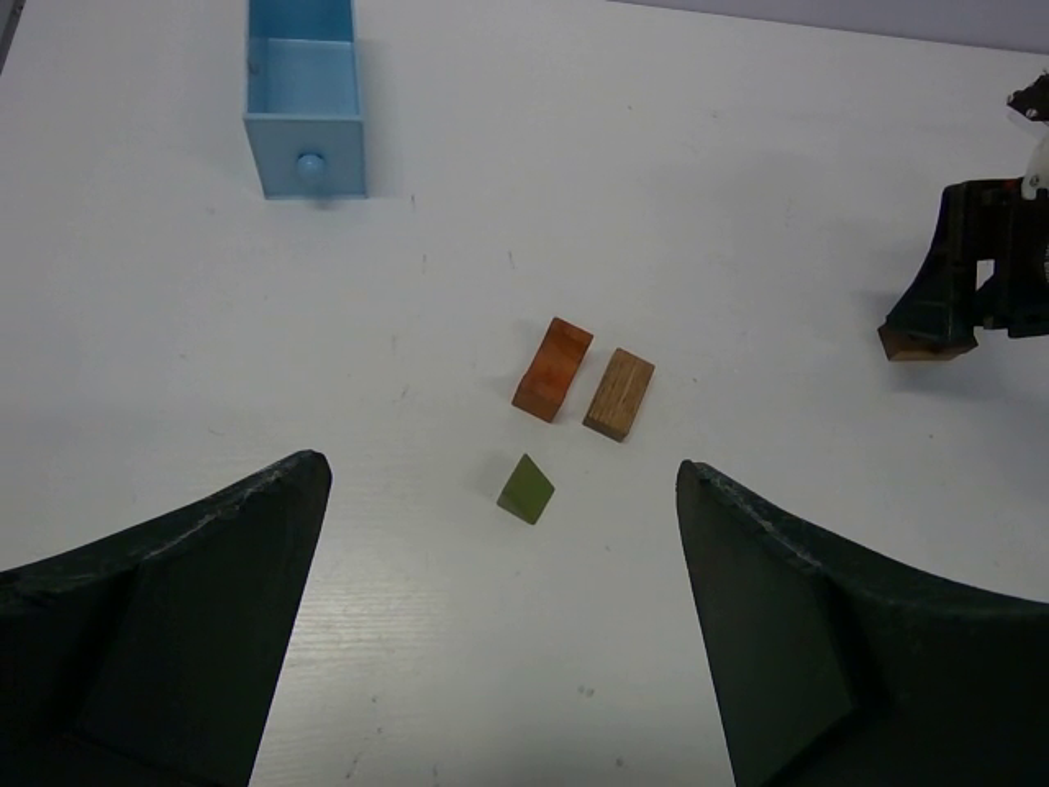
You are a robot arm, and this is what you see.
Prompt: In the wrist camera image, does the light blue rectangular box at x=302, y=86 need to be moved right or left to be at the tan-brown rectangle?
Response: right

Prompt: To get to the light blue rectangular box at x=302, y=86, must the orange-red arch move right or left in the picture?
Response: left

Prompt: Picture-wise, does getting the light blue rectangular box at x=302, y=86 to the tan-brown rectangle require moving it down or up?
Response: down

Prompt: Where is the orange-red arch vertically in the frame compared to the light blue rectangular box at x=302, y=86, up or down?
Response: down

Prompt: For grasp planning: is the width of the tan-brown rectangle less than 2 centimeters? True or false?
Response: false

